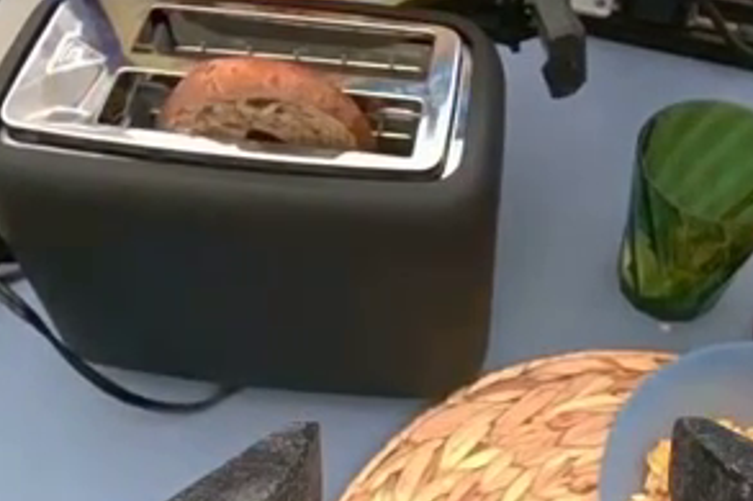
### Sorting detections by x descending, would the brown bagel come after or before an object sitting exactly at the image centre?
after

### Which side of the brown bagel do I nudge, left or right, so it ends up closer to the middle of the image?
left

